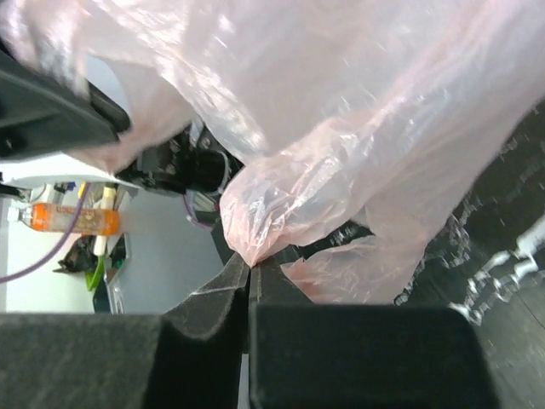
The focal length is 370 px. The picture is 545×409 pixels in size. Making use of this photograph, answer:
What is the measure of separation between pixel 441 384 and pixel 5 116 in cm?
25.2

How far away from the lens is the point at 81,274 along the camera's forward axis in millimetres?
2408

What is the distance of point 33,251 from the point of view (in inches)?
93.23

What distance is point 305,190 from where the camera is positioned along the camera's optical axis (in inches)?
5.26

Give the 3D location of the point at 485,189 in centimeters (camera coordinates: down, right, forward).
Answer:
(-1.1, 15.7, 27.1)

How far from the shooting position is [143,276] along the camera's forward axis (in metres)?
0.749

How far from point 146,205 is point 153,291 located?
0.183 meters

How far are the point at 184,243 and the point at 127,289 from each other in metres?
0.280

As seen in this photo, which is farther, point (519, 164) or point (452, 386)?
point (519, 164)

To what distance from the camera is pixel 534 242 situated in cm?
24.3

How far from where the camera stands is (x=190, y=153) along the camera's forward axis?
47.1 cm

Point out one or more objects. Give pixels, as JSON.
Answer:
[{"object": "bag", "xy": [354, 103]}, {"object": "orange bottle", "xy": [67, 219]}]

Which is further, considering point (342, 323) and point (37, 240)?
point (37, 240)

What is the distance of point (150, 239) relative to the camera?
73.9cm

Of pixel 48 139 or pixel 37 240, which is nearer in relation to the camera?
pixel 48 139

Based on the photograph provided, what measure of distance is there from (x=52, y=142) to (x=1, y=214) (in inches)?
108.59

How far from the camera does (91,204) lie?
101.0 cm

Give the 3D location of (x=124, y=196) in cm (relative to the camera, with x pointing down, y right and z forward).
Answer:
(-1.9, -35.6, 88.8)
